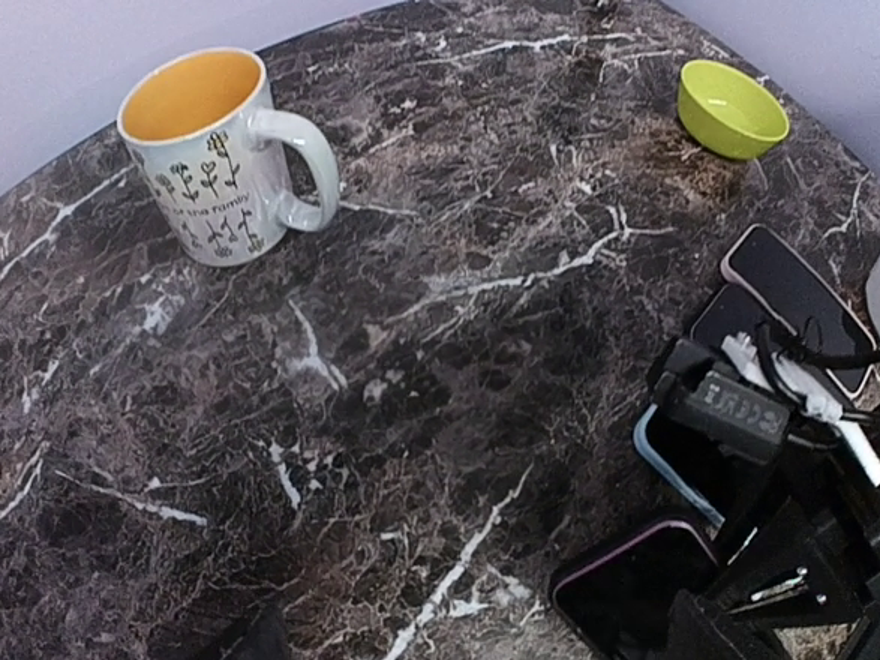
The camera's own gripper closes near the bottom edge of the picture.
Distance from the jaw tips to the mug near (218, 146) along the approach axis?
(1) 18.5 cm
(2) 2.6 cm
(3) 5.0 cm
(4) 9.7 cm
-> (1) 18.5 cm
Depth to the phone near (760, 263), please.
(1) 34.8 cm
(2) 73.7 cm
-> (1) 34.8 cm
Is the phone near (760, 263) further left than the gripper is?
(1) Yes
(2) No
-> (2) No
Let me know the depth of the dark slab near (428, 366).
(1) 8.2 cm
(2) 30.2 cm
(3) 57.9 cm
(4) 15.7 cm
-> (2) 30.2 cm
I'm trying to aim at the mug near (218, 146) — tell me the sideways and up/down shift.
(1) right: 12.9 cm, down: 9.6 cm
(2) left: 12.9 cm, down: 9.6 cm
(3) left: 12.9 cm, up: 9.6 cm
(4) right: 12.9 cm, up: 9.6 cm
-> (3) left: 12.9 cm, up: 9.6 cm
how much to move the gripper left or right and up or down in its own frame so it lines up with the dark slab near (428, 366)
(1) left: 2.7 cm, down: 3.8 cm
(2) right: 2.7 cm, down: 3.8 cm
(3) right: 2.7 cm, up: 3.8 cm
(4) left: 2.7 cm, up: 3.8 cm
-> (1) left: 2.7 cm, down: 3.8 cm
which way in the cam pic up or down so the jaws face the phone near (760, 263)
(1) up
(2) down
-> (1) up
